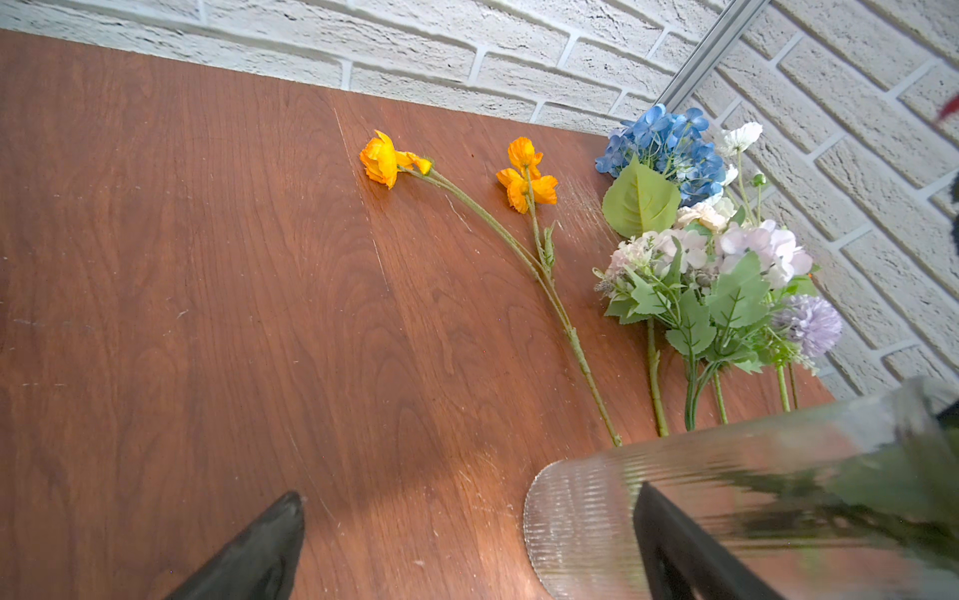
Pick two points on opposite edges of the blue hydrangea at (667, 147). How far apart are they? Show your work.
Real size ≈ 16.2 cm
Endpoints: (621, 129), (725, 171)
Apparent size = √((725 − 621)² + (171 − 129)²) = 112 px
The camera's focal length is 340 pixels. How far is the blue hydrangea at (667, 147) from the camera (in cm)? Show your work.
Depth = focal length × real size ÷ apparent size = 340 × 16.2 ÷ 112 = 49.2 cm
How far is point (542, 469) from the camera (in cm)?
25.8
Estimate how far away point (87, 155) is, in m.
0.248
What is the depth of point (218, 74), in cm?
33.8
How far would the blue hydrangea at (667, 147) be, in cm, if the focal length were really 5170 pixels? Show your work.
Depth = focal length × real size ÷ apparent size = 5170 × 16.2 ÷ 112 = 747.8 cm
